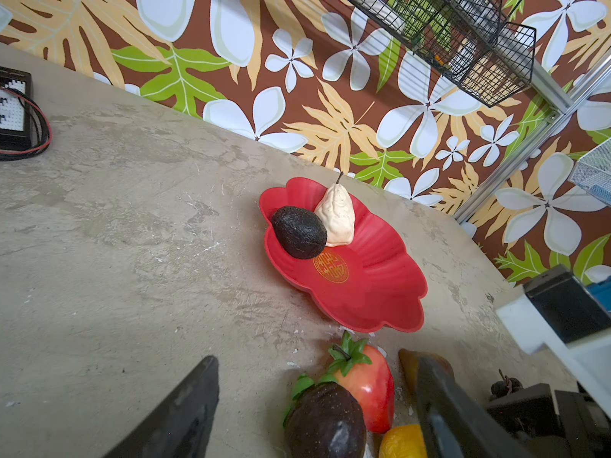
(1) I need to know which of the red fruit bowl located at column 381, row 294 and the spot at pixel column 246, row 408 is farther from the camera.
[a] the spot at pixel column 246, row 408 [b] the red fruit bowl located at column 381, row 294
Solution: [b]
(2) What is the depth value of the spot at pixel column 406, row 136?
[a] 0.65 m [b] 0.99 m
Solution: [a]
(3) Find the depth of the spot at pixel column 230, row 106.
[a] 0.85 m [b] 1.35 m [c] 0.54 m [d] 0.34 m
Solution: [c]
